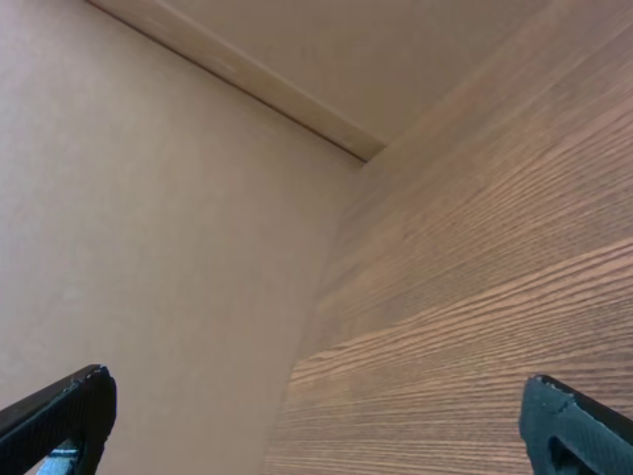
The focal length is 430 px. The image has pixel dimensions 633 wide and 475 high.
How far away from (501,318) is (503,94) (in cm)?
28.4

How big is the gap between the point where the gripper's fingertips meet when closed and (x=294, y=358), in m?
0.53

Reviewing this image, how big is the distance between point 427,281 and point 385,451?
0.513 ft

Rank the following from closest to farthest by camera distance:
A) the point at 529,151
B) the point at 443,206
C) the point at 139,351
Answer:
1. the point at 529,151
2. the point at 443,206
3. the point at 139,351

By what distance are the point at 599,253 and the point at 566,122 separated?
14.5cm

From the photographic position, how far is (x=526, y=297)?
294 millimetres

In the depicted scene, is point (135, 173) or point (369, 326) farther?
point (135, 173)

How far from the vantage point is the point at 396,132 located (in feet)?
2.30

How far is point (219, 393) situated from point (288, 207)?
0.30 meters

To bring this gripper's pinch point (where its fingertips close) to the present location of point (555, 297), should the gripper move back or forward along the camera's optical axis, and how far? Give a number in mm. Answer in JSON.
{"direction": "forward", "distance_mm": 178}

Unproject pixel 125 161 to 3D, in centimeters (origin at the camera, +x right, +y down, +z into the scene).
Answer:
(-26.2, -10.4, 59.0)

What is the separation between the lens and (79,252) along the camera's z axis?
525mm

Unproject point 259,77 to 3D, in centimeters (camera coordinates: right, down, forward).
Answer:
(-9.1, -25.4, 68.1)

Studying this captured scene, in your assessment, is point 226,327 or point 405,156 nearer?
point 226,327

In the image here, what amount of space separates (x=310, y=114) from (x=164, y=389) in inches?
18.58

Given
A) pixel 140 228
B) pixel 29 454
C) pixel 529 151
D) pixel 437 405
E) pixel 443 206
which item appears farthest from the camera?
pixel 140 228

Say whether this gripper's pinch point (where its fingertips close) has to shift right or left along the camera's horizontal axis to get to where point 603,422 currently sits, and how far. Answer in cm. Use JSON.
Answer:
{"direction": "right", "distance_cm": 4.7}

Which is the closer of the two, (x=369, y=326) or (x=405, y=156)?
(x=369, y=326)

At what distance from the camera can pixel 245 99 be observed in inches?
28.63

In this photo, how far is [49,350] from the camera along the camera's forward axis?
477 mm

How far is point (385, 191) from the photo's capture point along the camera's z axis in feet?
2.06

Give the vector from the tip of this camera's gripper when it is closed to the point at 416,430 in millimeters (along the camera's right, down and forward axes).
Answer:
(75, 112, 225)

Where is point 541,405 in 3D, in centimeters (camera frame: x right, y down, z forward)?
(4.6, 3.5, 8.6)

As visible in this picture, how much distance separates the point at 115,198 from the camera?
56.8 cm

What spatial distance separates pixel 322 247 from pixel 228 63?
325mm

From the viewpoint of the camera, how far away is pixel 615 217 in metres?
0.27

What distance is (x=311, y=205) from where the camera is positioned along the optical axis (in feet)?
2.36
